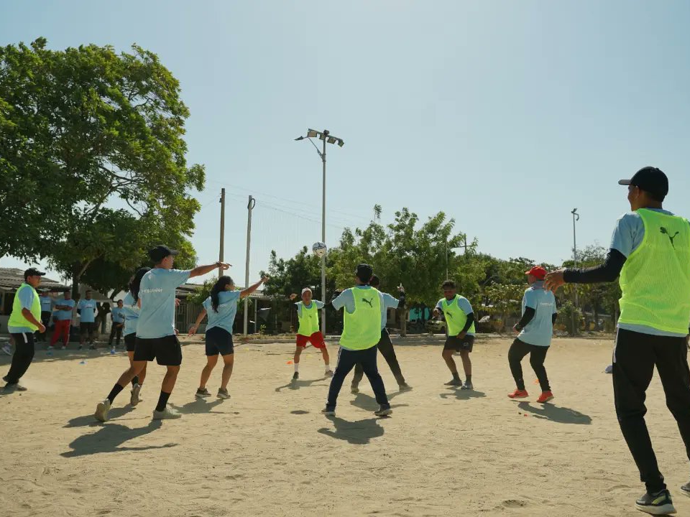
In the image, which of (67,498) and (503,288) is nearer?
(67,498)

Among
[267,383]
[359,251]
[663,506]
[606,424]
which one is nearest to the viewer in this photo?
[663,506]

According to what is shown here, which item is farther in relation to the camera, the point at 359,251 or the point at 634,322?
the point at 359,251

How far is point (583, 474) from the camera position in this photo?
4.31 m

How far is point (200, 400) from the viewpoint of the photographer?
27.3 ft

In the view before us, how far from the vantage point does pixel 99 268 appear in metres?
28.0

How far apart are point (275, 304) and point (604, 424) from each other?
32.2 m

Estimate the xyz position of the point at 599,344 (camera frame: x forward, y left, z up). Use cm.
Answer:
(2667, -1205, -408)

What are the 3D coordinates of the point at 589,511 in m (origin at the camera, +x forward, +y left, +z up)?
(3.51, -1.53, -1.58)

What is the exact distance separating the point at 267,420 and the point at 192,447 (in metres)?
1.45

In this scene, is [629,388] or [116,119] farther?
[116,119]

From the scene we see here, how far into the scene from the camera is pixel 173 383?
6.67 m

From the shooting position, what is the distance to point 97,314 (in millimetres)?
26951

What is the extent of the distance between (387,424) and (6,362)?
10755 mm

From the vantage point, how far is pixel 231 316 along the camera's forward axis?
8.69 meters

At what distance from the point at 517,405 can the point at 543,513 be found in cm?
450

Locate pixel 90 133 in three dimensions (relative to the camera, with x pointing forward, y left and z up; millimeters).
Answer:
(21090, 9457, 4640)

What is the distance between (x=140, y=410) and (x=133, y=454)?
8.10 ft

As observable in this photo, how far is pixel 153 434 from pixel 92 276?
24.7 metres

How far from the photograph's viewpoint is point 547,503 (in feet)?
12.0

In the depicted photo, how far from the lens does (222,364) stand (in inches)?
560

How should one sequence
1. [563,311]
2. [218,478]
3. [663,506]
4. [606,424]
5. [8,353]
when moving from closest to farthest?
[663,506] < [218,478] < [606,424] < [8,353] < [563,311]

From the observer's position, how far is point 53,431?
19.4 feet
